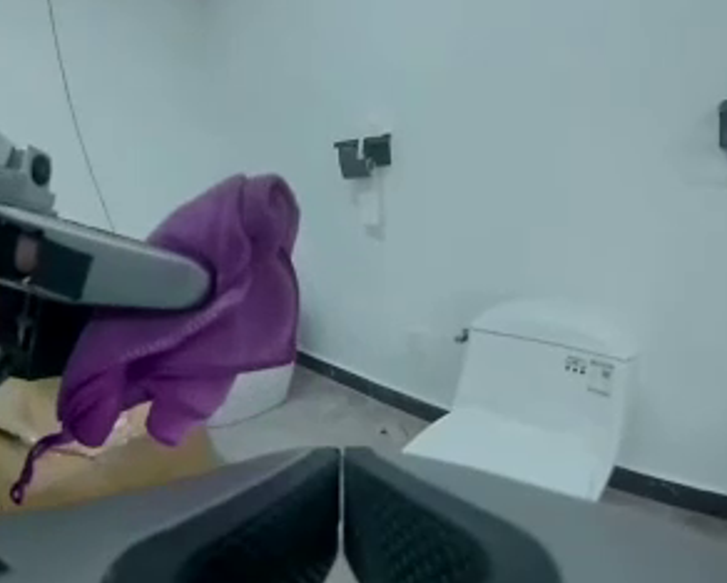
the cloth at (197, 355) z-depth (centimeters): 16
range to the point at (429, 1) (centimeters): 96
estimated 3D distance, the cloth at (197, 355) to the point at (422, 26) (centimeters): 123
farther from lens, the point at (501, 277) or the point at (307, 232): point at (307, 232)
